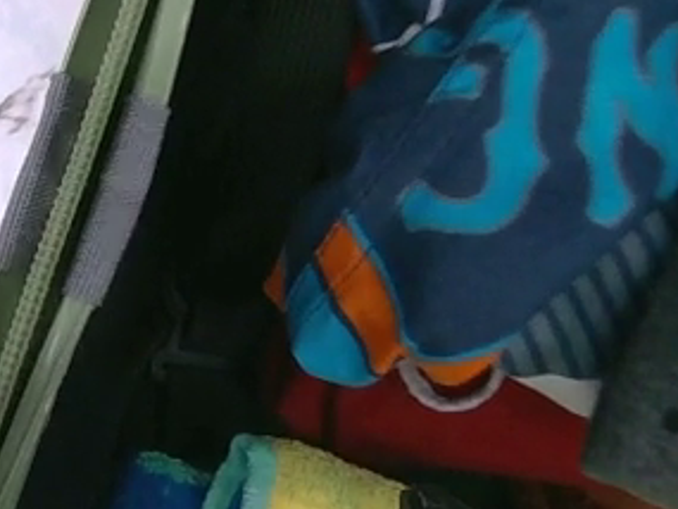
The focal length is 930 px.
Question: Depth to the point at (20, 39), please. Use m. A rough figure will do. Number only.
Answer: 0.24

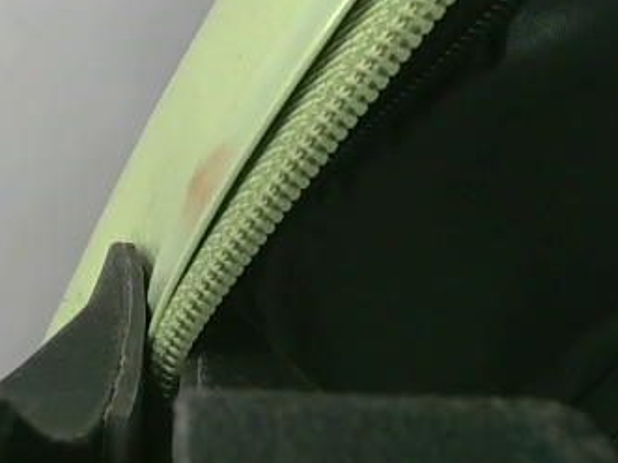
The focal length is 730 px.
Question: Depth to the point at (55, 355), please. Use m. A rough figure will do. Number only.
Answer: 0.09

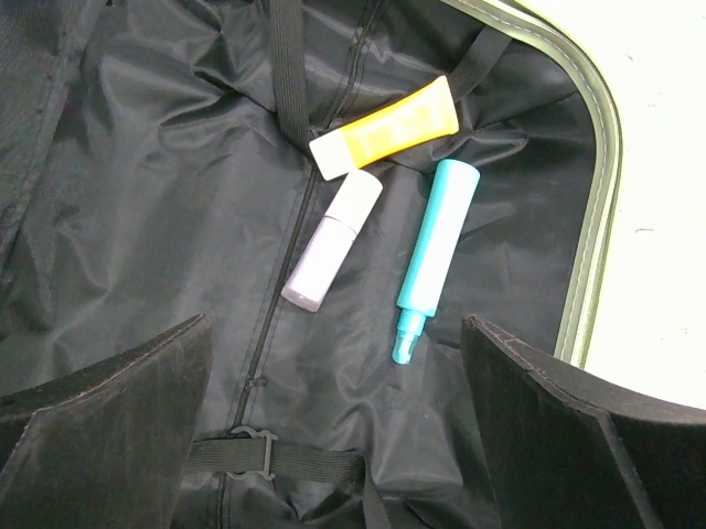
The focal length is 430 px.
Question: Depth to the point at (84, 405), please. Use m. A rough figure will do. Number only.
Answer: 0.08

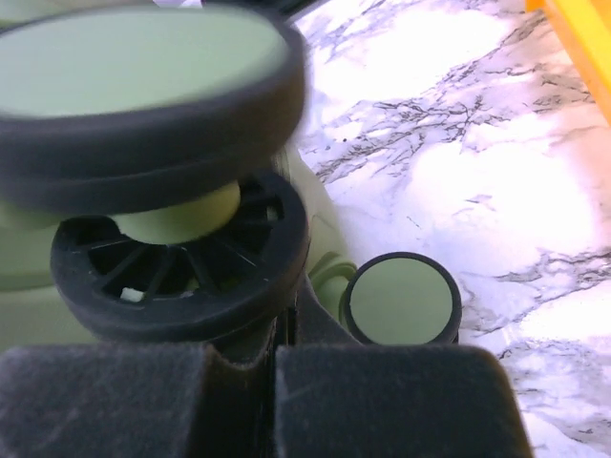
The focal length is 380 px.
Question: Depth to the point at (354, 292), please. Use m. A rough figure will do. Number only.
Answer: 0.18

